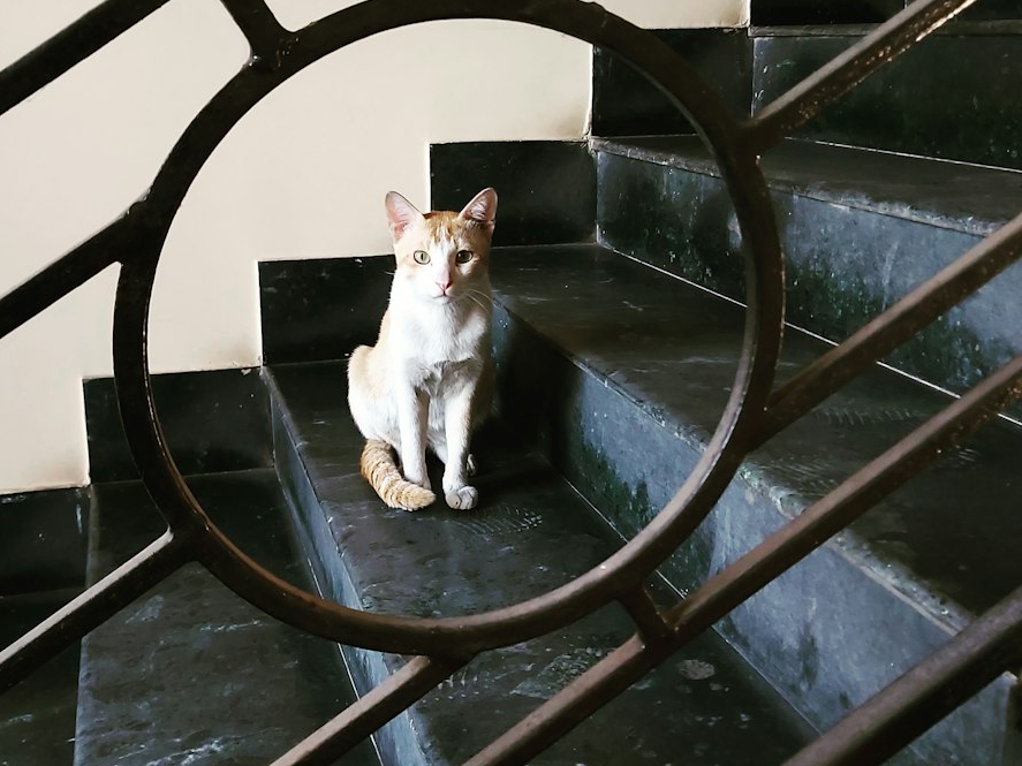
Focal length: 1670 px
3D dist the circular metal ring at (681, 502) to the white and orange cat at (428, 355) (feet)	3
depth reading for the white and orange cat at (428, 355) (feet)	7
